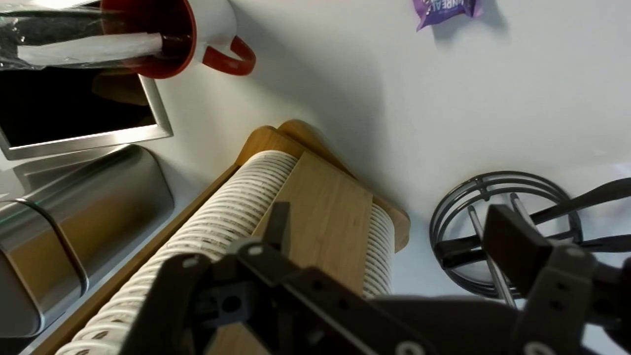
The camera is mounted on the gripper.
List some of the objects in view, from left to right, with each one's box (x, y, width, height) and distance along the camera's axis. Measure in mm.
silver picture frame: [0, 75, 173, 85], 467 mm
clear plastic wrapped utensil: [0, 3, 164, 67], 277 mm
red and white mug: [101, 0, 155, 79], 331 mm

